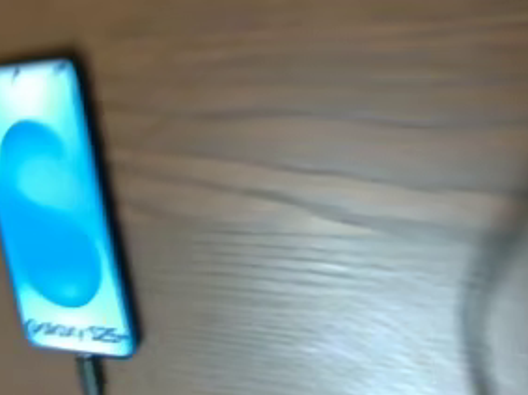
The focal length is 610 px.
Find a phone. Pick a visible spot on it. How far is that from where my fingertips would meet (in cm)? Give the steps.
Where the fingertips would meet: pixel (245, 342), depth ≈ 9.5 cm
Phone: pixel (25, 95), depth ≈ 29.8 cm
Ahead = object depth − fingertip depth = 29.8 − 9.5 = 20.3 cm
Right of the fingertips ≈ -10.9 cm
Down from the fingertips ≈ -4.7 cm
Straight-line distance = √(ahead² + right² + down²) = √(20.3² + (-10.9)² + (-4.7)²) = 23.5 cm
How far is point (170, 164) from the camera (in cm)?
28.7
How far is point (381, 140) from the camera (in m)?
0.246
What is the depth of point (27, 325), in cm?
33.8
